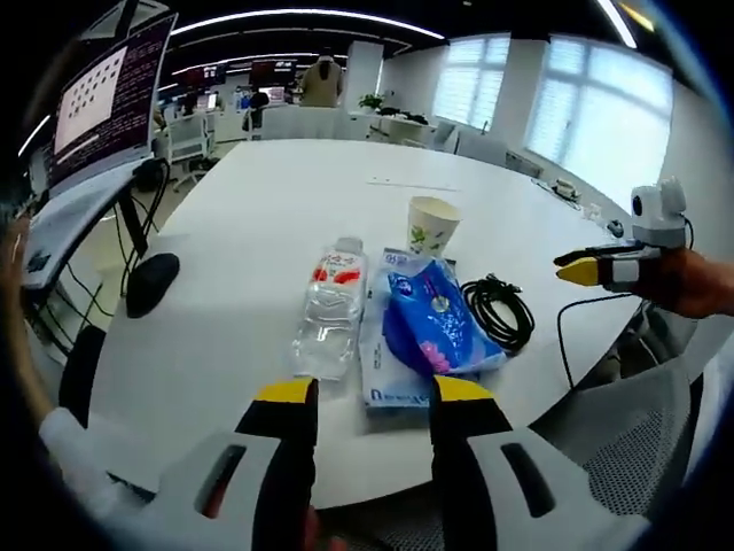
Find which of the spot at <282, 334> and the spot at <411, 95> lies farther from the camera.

the spot at <411, 95>

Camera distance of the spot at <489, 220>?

roughly 20.4 inches

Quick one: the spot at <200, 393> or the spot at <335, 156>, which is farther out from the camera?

the spot at <335, 156>

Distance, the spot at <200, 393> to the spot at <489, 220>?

roughly 23.8 inches

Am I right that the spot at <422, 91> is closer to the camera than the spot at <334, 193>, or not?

no

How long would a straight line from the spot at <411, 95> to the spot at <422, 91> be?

roughly 18.3 inches

